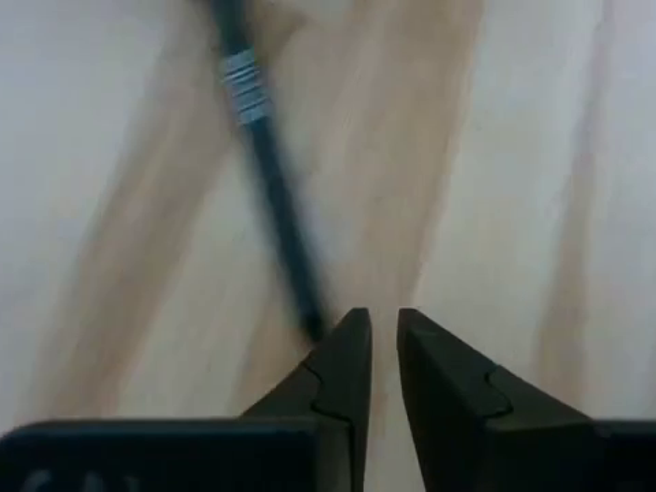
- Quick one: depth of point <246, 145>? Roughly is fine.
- It's roughly 0.12m from the lens.
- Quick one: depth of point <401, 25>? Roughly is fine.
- It's roughly 0.14m from the lens.
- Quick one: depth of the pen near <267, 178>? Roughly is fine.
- It's roughly 0.12m from the lens.
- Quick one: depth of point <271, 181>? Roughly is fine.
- It's roughly 0.12m from the lens.
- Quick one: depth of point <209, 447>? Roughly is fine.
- It's roughly 0.04m from the lens.
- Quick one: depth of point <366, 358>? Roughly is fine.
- It's roughly 0.08m from the lens.
